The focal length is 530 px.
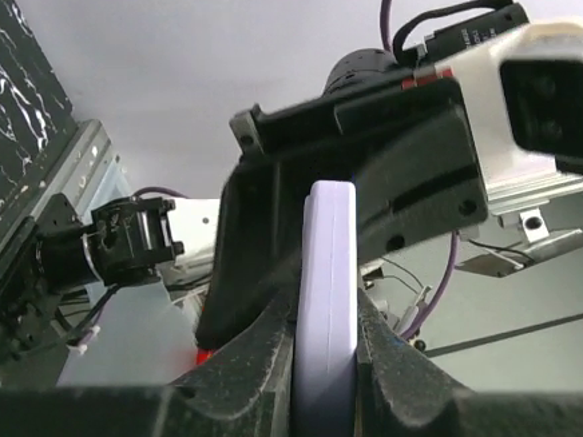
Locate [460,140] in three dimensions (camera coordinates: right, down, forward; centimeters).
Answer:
(6.4, -2.9, 19.5)

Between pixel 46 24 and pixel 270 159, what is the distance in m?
0.613

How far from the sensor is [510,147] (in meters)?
0.214

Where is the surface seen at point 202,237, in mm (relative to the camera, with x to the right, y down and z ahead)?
(-91, 19, 548)

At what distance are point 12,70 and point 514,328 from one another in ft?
10.057

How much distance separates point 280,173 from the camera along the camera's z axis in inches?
8.39

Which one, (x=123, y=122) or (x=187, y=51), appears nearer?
(x=187, y=51)

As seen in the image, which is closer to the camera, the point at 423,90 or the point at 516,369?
the point at 423,90

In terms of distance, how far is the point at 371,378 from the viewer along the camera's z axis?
7.9 cm

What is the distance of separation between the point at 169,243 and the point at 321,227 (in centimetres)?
43.0

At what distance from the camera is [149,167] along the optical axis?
2.780 ft

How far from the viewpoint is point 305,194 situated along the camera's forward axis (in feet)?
0.699

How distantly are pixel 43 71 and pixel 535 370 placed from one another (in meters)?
2.954

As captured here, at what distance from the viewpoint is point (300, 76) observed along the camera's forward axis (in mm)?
753

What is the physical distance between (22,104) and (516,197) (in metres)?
0.738

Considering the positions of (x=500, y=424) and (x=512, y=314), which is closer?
(x=500, y=424)

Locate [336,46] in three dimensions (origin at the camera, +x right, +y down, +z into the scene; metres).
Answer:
(0.063, -0.239, 0.729)

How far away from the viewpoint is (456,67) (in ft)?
0.665

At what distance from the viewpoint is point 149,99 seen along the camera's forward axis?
77.4cm

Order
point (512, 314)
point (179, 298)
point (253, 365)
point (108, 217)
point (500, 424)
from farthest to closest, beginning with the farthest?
point (512, 314) → point (179, 298) → point (108, 217) → point (253, 365) → point (500, 424)

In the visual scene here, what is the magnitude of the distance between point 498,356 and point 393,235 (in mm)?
3101

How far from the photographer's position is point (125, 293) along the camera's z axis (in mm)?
749

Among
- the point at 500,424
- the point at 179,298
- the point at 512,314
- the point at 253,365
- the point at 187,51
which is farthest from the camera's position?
the point at 512,314
